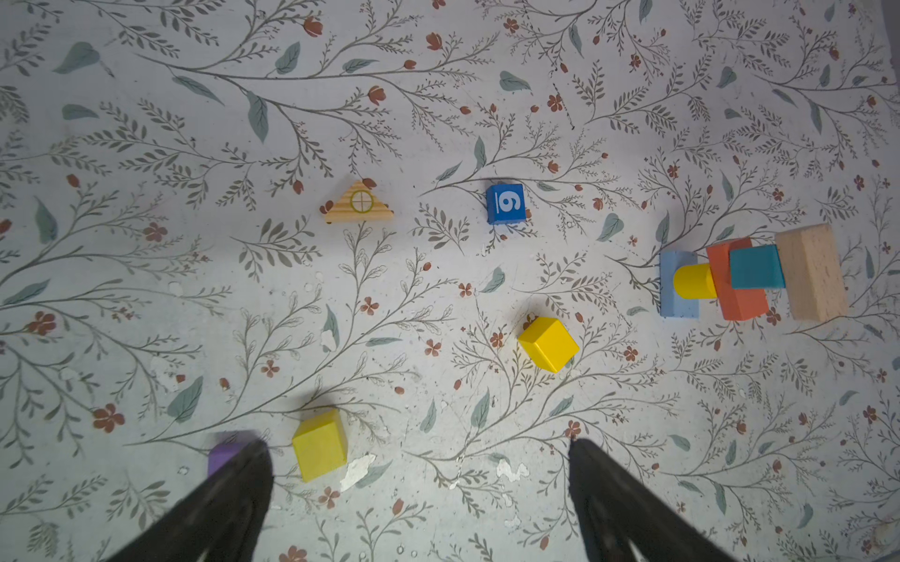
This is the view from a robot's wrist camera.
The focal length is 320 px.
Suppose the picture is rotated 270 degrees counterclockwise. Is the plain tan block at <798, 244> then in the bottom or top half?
Bottom

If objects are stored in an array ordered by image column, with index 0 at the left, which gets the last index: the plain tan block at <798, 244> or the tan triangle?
The plain tan block

